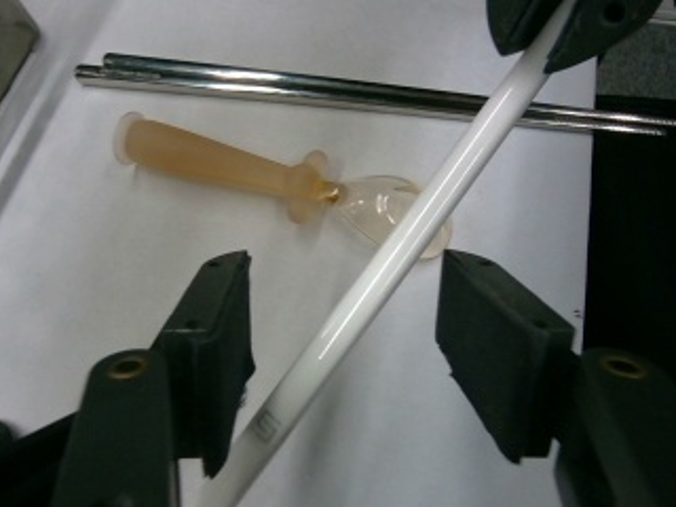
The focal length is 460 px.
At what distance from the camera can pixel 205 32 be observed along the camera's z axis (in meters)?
0.205

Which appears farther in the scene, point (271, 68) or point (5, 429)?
point (271, 68)

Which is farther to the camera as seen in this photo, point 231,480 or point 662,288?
point 662,288

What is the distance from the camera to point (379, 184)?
16.7cm

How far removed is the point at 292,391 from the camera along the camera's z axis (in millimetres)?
85

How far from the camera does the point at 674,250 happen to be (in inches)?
8.16

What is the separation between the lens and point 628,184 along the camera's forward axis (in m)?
0.221

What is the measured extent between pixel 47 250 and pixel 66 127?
0.056 meters

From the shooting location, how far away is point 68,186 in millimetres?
177

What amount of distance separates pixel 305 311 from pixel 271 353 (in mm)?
18

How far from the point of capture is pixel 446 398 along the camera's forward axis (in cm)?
14.9

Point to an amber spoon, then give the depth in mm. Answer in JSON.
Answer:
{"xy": [265, 172], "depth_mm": 164}

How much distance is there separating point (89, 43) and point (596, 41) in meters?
0.213

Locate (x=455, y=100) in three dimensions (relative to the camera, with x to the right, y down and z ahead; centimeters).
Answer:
(4.7, -6.1, 18.7)

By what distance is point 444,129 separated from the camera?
0.186m

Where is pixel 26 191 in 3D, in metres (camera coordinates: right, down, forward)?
(-0.126, -0.025, 0.176)

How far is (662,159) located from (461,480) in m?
0.186

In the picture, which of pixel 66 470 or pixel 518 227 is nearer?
pixel 66 470
